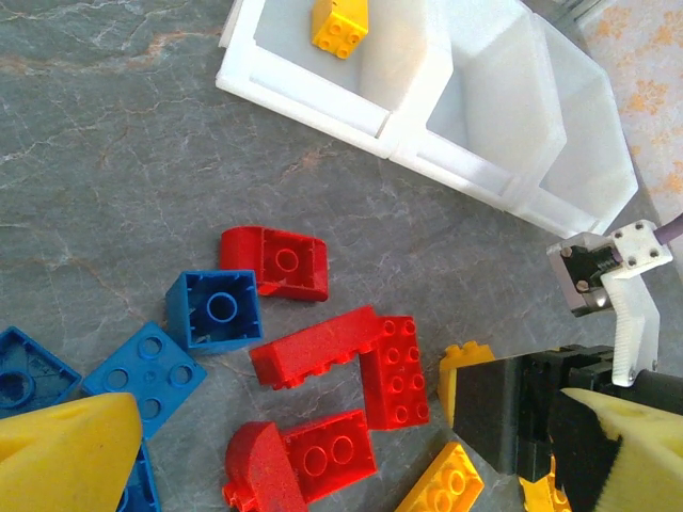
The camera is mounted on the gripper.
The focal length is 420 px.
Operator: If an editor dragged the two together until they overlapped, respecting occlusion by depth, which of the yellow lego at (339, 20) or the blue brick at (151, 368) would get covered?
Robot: the yellow lego
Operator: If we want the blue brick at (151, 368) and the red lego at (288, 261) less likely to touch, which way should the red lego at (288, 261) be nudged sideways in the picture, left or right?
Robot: right
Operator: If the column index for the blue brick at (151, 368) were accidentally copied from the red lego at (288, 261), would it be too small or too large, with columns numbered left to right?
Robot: too large
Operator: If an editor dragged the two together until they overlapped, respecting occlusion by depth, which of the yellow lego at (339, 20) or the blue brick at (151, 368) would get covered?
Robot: the yellow lego
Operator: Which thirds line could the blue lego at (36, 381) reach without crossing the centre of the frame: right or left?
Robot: left
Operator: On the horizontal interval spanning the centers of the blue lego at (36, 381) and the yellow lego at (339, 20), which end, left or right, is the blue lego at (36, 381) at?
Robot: left
